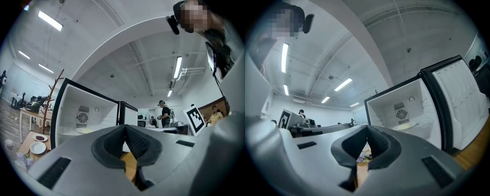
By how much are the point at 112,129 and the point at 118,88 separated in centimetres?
444.7

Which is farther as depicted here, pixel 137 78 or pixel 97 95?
pixel 137 78

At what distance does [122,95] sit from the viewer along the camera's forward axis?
17.916ft

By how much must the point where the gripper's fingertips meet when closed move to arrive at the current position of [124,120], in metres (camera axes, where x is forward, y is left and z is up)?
(0.318, 0.002, -0.128)

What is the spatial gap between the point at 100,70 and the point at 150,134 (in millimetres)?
3450

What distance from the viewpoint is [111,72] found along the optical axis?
3.01 m

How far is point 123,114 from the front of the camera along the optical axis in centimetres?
43.8

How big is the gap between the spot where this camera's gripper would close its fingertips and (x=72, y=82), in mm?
301

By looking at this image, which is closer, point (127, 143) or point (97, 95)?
point (127, 143)

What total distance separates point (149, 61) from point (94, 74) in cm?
301.4

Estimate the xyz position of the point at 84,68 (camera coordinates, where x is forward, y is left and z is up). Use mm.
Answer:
(1208, 976, 735)

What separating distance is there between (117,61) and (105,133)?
2893 mm

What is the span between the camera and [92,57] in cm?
94.3

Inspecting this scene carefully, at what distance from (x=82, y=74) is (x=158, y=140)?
1944 mm

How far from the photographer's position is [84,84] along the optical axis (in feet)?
12.67

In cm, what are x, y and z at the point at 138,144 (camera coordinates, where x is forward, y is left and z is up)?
(6.9, -2.2, -6.9)

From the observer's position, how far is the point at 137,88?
14.109 ft

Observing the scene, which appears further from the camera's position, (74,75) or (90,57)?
(74,75)

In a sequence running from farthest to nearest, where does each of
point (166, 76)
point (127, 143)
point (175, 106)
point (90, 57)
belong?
point (175, 106), point (166, 76), point (90, 57), point (127, 143)

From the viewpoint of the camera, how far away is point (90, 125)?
0.44 meters

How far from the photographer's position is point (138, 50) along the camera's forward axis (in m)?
1.80

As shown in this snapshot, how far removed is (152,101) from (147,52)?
425.4cm

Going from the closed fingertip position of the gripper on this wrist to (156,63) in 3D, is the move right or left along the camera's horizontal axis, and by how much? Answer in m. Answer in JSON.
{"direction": "right", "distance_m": 1.561}

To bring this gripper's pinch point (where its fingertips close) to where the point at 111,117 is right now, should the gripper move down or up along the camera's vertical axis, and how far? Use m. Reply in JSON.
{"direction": "down", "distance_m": 0.117}

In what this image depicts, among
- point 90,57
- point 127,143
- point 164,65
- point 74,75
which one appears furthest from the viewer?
point 164,65

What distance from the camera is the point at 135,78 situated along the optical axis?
335.2 centimetres

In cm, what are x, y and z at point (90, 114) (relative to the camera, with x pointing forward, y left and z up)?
(46.0, 28.7, -15.0)
